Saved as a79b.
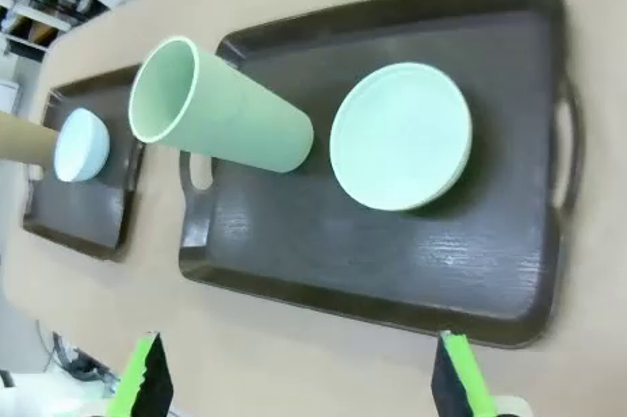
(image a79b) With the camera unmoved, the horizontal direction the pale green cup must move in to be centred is right.
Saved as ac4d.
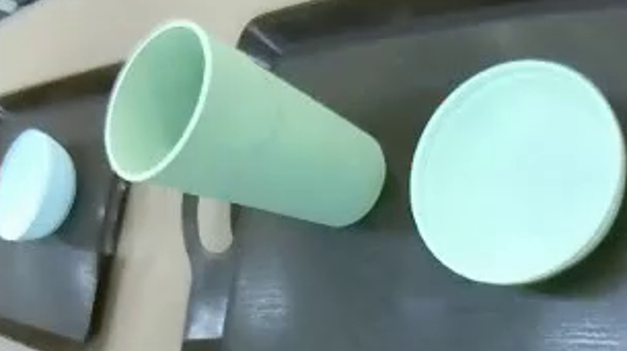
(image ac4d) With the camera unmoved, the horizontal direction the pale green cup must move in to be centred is right.
